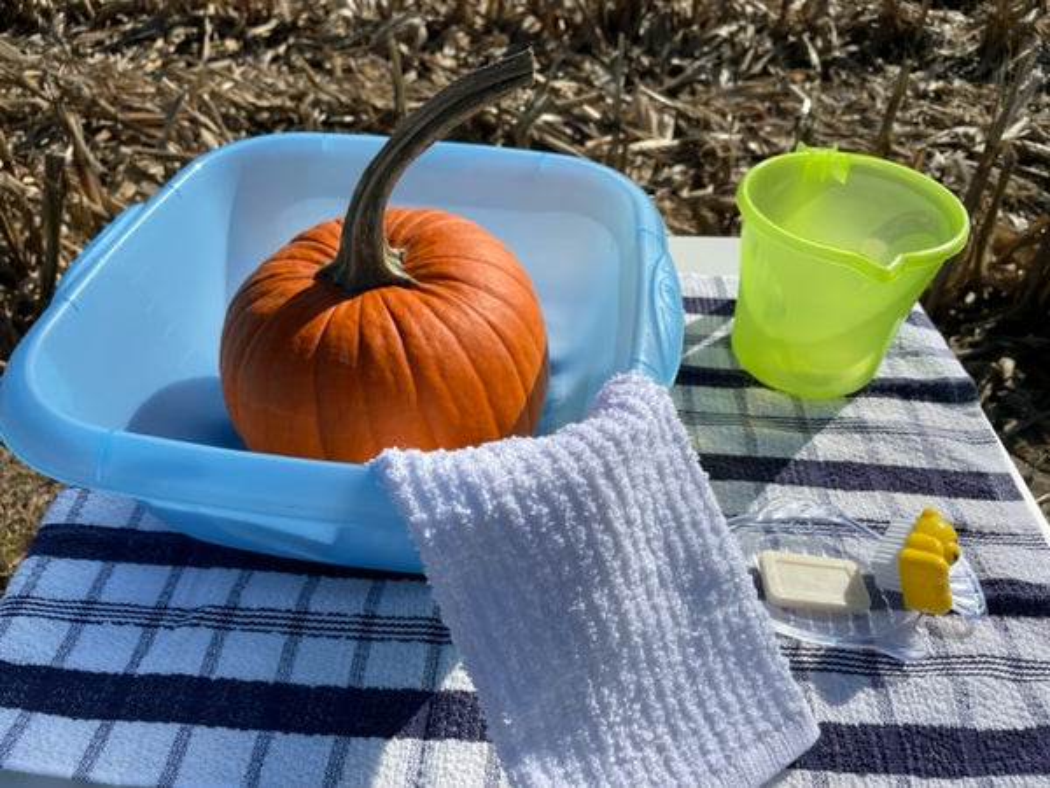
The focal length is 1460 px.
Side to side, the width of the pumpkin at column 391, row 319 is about 18.9 cm.
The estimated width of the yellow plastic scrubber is 5.2 cm.
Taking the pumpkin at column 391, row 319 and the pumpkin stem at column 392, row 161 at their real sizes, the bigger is the pumpkin.
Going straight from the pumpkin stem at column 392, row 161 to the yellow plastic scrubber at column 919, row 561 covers 39.3 cm.
